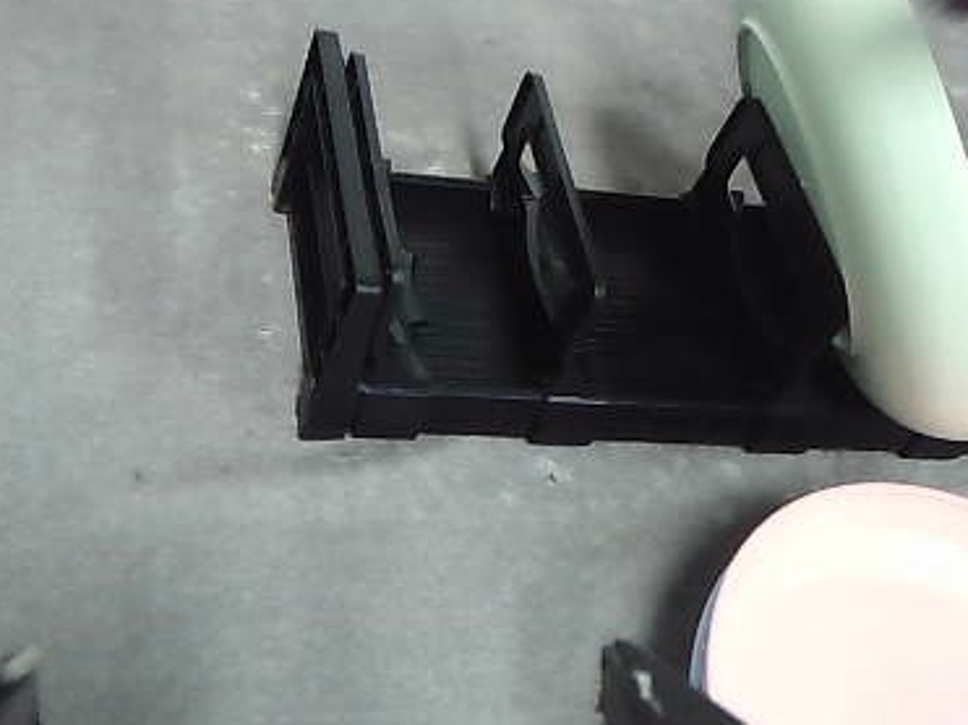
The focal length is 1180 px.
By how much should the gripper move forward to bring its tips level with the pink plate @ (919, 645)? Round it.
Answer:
24 cm from the fingertips.
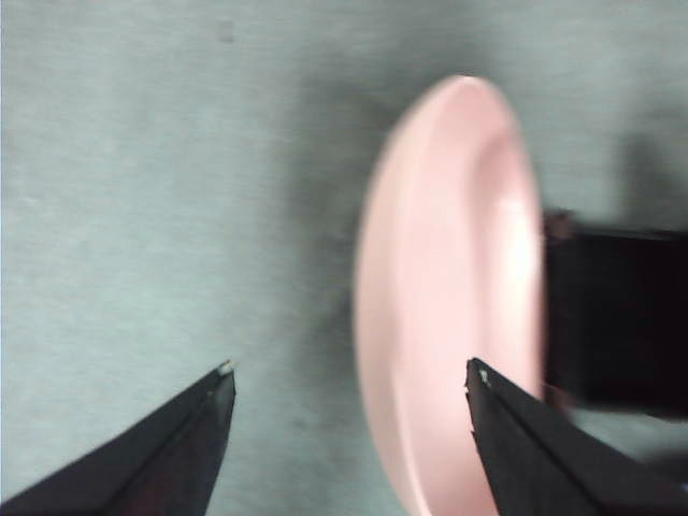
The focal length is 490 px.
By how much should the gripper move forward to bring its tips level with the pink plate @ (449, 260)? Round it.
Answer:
14 cm from the fingertips.
